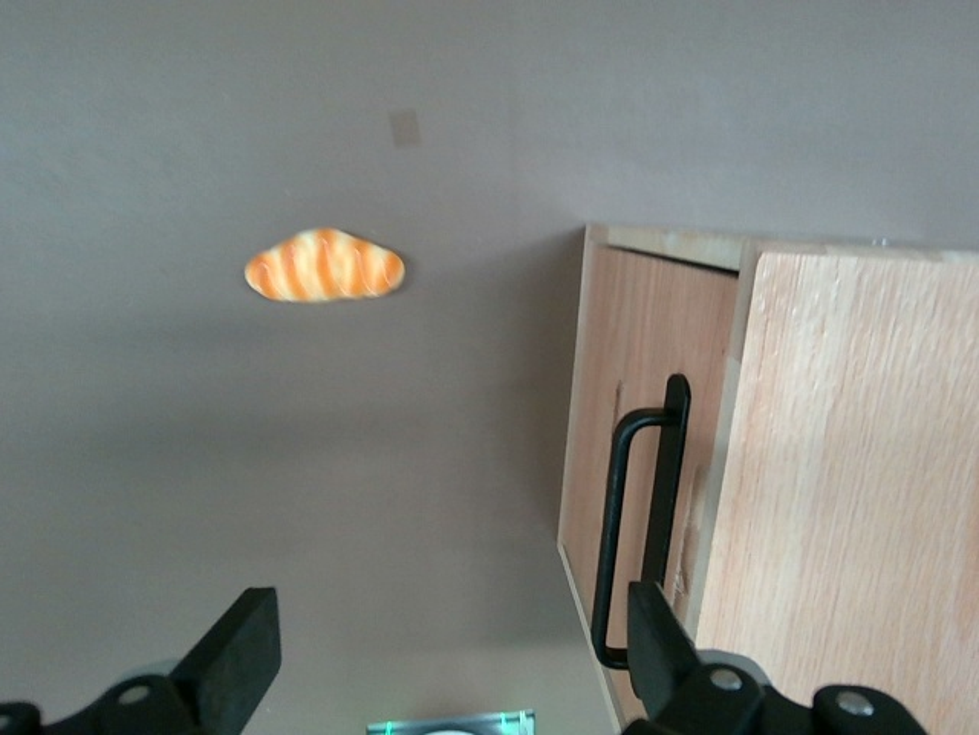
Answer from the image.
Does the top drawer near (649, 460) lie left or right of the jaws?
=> Right.
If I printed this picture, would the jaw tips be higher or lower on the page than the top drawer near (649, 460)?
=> Lower.
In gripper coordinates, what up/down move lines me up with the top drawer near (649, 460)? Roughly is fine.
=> Down 4 cm.
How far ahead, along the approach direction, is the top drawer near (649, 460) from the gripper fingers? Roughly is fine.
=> 21 cm.
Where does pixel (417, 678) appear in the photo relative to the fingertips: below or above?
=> Below.
